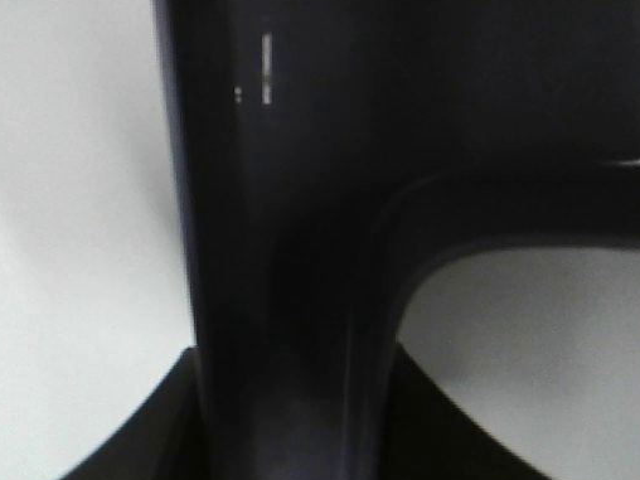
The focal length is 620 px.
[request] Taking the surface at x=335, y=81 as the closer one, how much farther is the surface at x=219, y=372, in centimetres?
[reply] approximately 2 cm
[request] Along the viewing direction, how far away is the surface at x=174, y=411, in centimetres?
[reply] approximately 9 cm
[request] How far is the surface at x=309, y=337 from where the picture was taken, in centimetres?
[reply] approximately 12 cm
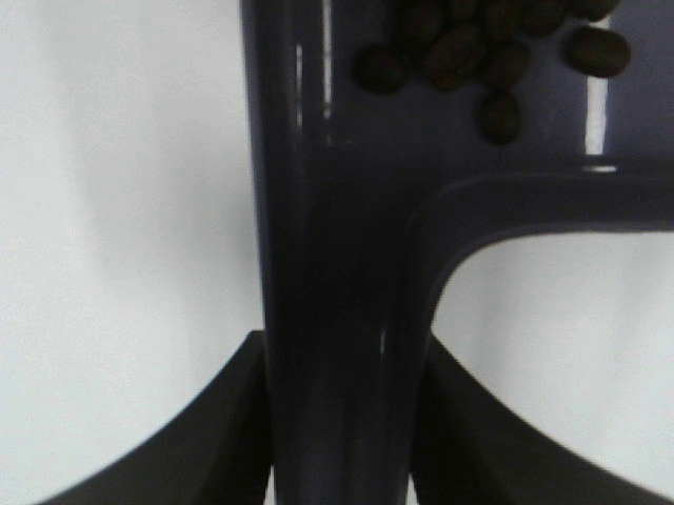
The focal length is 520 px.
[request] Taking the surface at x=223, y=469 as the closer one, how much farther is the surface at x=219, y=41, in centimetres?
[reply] approximately 7 cm
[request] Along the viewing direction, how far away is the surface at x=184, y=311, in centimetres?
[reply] approximately 17 cm
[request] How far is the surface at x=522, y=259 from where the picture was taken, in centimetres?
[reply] approximately 16 cm
